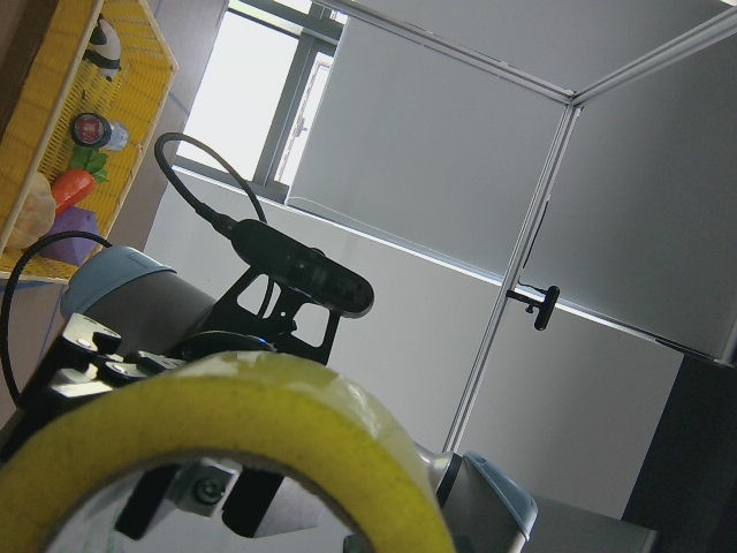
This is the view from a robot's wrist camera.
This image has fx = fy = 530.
Q: Camera distance of point x=297, y=39?
A: Close to 2.69 m.
Q: Could you figure out which of point x=202, y=345 and point x=65, y=479 is farther away?
A: Point x=202, y=345, I'd say.
Q: How far is it from point x=249, y=104 over to point x=439, y=233?
A: Somewhere around 1.16 m.
Q: What's the depth of point x=249, y=104 in this frame?
A: Close to 2.71 m.
Q: Judge whether point x=439, y=233 lies more than 5 m away from the camera. Return a boolean.
A: False
Q: I'd like the distance from the camera to point x=431, y=194.
A: Depth: 2.64 m.
Q: How far is point x=179, y=395 from point x=65, y=479?
A: Best guess: 0.03 m.
Q: How far is point x=179, y=395 from where the picture was taken?
A: 0.11 m, roughly.
